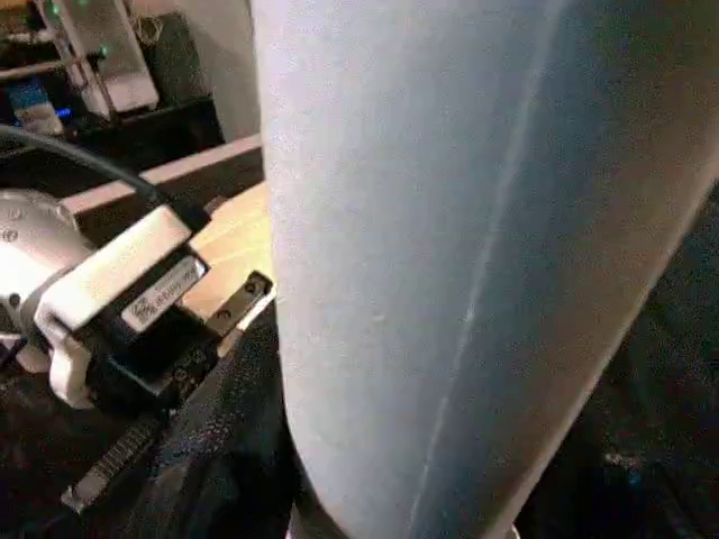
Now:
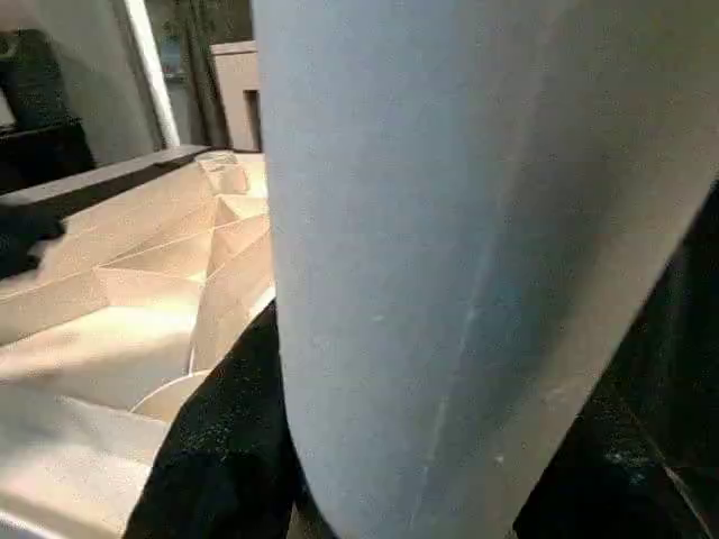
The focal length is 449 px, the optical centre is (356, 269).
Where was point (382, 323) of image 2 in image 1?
moved
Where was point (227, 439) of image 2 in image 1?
on the gripper
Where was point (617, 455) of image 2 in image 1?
on the gripper
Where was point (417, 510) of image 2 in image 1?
moved
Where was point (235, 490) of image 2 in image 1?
on the gripper
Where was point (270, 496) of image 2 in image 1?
on the gripper
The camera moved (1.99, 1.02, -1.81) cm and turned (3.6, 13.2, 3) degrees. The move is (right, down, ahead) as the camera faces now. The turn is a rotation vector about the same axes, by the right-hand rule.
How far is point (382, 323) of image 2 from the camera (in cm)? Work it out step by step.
Match in image 1: it moved, so can't triangulate
Estimated depth ~ 5.0 cm
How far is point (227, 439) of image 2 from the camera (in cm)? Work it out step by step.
Match in image 1: it moves with the camera, so can't triangulate
Estimated depth ~ 6.5 cm
